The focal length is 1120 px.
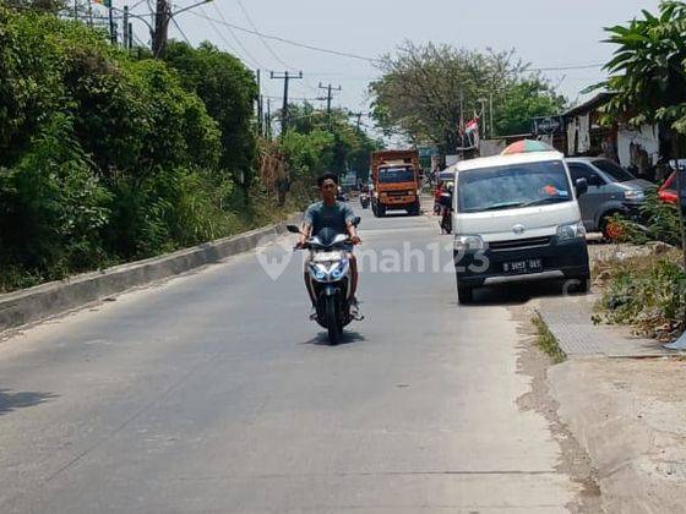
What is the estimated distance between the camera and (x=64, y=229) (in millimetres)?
18658

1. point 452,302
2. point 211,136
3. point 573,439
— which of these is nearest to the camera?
point 573,439

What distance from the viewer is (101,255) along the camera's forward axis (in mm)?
20686

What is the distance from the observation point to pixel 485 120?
248 feet

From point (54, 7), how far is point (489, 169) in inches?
836

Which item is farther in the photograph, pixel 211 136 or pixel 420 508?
pixel 211 136

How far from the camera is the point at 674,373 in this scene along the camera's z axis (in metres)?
8.70

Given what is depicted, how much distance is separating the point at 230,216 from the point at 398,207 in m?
20.1

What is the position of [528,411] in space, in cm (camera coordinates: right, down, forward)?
(139, 116, 837)

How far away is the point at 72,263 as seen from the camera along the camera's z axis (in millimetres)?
19205

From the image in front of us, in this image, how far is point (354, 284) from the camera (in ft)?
40.6

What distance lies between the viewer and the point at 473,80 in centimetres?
7885

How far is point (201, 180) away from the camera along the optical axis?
108 ft

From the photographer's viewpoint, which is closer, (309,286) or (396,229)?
(309,286)

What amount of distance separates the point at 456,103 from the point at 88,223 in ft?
203

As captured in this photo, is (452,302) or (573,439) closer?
(573,439)

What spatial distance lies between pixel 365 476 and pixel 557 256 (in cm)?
904

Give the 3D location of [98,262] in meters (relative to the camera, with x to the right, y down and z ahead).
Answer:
(-4.40, 0.10, 20.33)

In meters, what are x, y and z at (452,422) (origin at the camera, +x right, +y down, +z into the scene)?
(0.78, 1.18, 7.98)

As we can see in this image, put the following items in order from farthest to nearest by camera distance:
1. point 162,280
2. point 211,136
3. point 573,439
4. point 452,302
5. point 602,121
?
point 211,136, point 162,280, point 452,302, point 602,121, point 573,439

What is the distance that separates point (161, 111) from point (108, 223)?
377 centimetres

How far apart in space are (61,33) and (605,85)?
45.6 feet

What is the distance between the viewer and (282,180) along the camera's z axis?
5297 cm
